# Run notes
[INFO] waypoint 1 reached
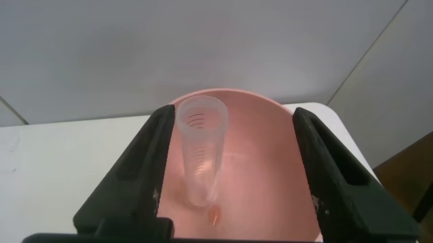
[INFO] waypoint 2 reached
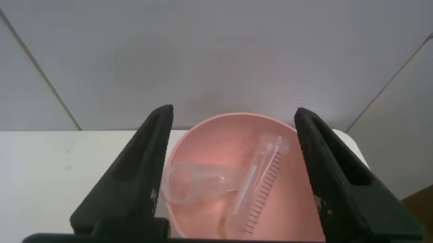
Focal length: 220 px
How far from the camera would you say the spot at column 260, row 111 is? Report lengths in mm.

It's 293 millimetres away.

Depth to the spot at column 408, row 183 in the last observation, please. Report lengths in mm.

538 millimetres from the camera.

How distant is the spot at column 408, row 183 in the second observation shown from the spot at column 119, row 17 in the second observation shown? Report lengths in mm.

I get 704 millimetres.

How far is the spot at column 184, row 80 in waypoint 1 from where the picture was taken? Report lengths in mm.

238 millimetres or so.

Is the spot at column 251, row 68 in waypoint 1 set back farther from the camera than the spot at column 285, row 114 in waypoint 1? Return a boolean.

true

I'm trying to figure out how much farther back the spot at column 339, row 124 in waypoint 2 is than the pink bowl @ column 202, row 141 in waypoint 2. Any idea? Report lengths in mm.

Depth difference is 97 millimetres.

